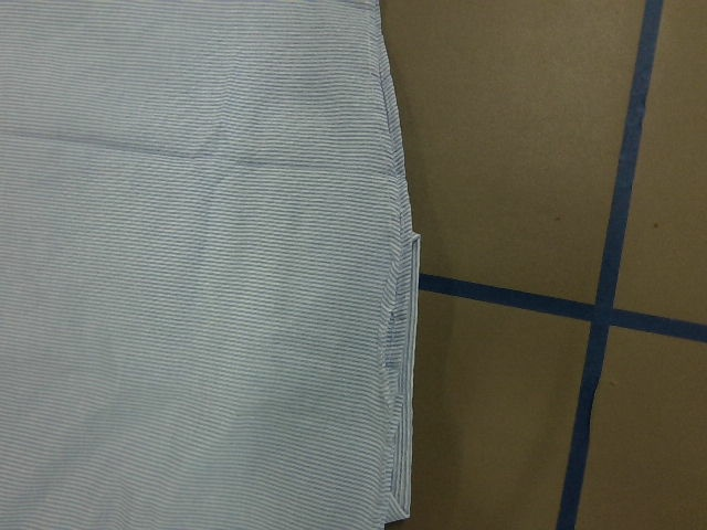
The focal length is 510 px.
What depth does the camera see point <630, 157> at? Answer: That's 30.1 centimetres.
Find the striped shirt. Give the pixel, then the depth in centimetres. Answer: <189, 276>, 31.8 centimetres
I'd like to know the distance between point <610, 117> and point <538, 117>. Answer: ~4.1 centimetres
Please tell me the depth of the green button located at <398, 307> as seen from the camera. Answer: I'd need a view that shows the green button, and this one doesn't.
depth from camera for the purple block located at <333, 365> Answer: No purple block in view, so I can't say.
